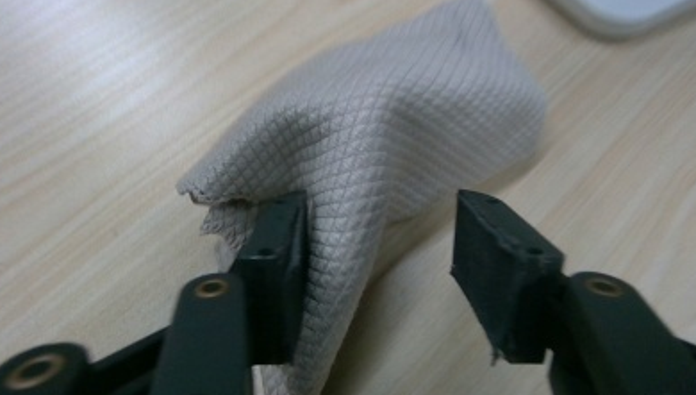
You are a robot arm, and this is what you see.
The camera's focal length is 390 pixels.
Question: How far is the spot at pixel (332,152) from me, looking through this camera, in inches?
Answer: About 3.5 inches.

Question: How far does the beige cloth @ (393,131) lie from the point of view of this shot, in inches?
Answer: About 3.5 inches.

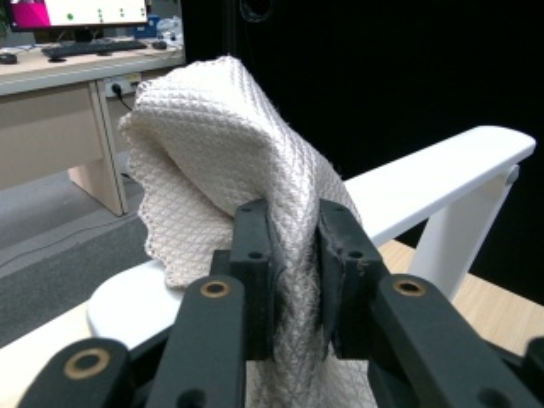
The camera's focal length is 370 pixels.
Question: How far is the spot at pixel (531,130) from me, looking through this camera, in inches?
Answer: About 39.3 inches.

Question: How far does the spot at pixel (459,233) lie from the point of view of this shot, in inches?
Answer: About 10.8 inches.

